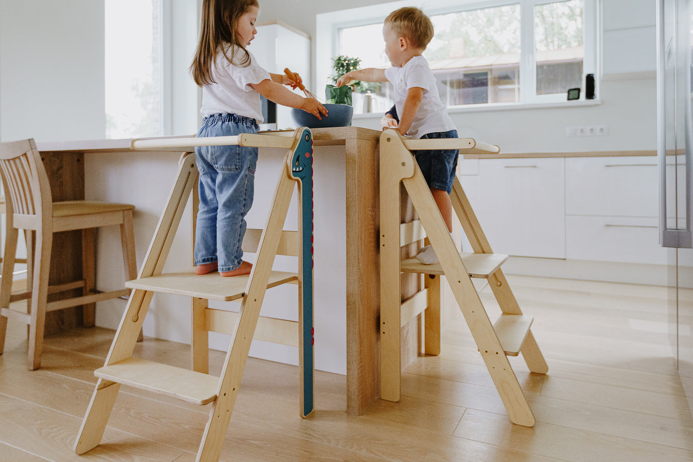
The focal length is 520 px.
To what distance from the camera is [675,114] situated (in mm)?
1478

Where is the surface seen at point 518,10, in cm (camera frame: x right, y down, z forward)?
(137, -176, 410)

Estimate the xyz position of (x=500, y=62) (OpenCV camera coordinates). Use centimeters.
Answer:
(125, -137, 416)

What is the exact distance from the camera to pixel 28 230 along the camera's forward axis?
200 centimetres

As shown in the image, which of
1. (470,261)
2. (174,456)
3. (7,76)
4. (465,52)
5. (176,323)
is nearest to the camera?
(174,456)

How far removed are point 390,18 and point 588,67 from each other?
8.65 ft

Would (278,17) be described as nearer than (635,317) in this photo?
No

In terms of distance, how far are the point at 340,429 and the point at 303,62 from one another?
3.95m

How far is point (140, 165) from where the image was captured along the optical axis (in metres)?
2.15

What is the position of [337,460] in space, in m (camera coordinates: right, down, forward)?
(-0.02, 0.53, 1.19)

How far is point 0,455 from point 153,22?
4.08 m

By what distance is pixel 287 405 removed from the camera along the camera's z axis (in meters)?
1.49

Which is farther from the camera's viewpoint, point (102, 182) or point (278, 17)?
point (278, 17)

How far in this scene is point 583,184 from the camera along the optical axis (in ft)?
10.6

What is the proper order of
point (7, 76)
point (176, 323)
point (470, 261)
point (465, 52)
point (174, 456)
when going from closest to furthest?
point (174, 456), point (470, 261), point (176, 323), point (7, 76), point (465, 52)

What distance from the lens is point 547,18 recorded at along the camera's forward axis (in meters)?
3.95

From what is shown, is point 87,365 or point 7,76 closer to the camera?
point 87,365

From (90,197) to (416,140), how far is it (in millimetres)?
1594

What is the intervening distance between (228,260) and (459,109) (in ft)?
10.3

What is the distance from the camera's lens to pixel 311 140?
1373 millimetres

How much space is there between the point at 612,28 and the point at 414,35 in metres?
2.33

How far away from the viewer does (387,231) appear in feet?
4.92

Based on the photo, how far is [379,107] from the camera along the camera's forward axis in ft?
15.2
